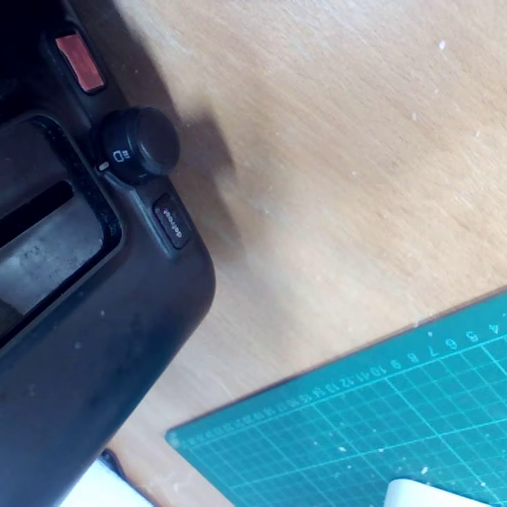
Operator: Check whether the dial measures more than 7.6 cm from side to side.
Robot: no
